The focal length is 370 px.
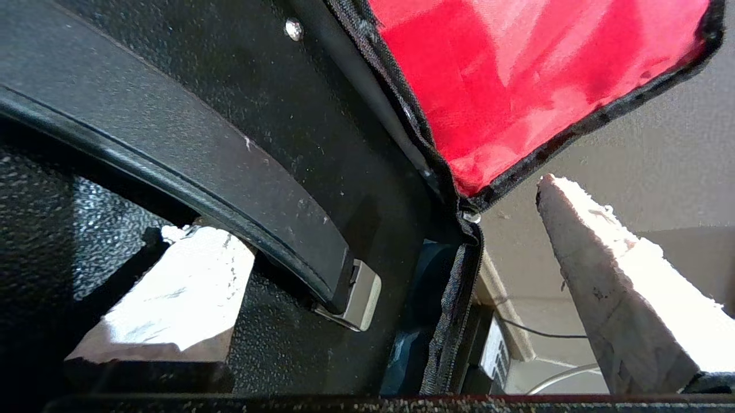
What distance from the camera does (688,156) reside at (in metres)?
0.31

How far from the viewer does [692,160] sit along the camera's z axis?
1.029 feet

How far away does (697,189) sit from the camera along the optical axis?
327mm
